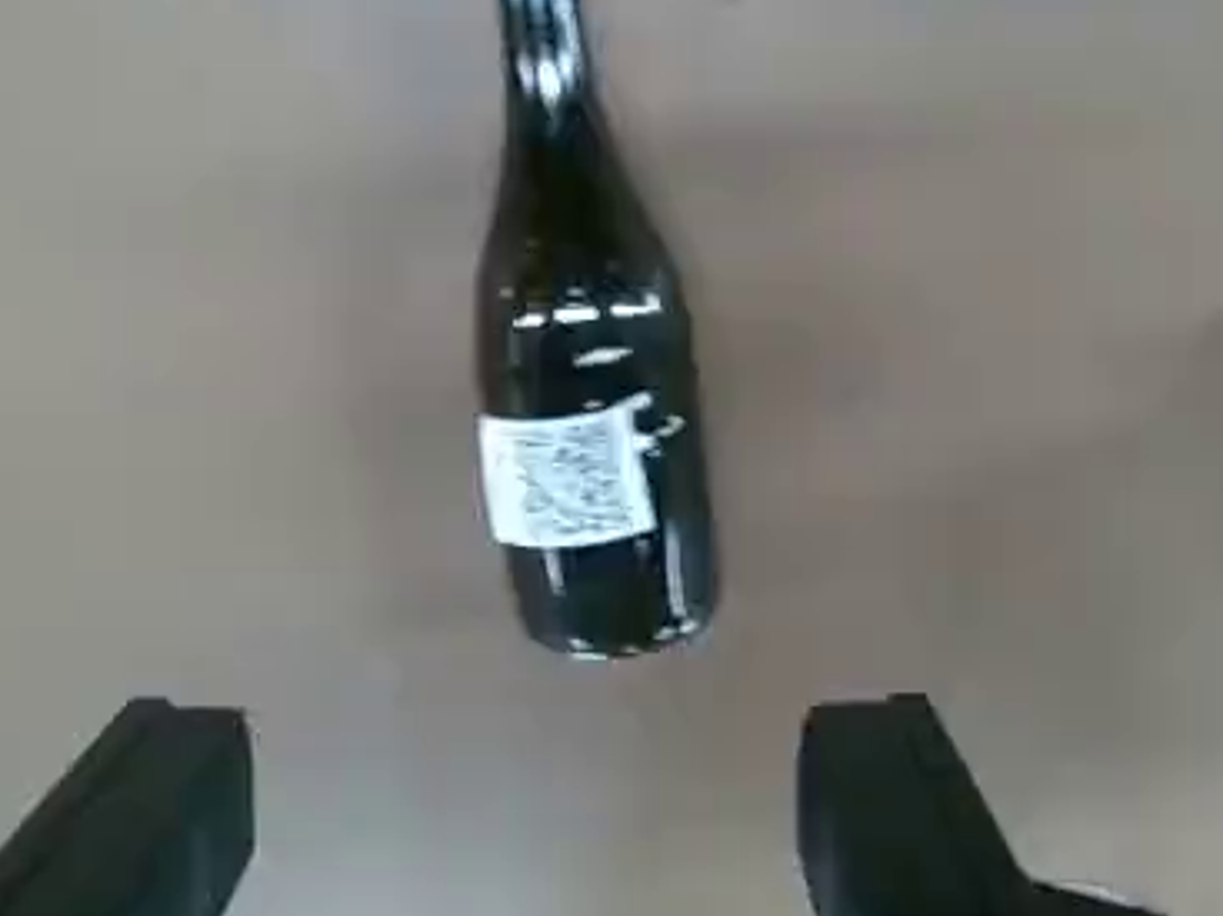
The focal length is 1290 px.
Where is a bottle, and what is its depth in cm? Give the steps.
Location: (581, 354)
Edge pixels: (477, 273), (666, 253)
Span in pixels = sqrt((666 - 477)^2 + (273 - 253)^2) = 190 px
Real span: about 7.3 cm
Distance from the camera = focal length * real span / span in pixels = 1290 * 7.3 / 190 = 49.6 cm
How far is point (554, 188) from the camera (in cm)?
48.6
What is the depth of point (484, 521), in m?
0.566
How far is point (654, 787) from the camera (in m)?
0.607
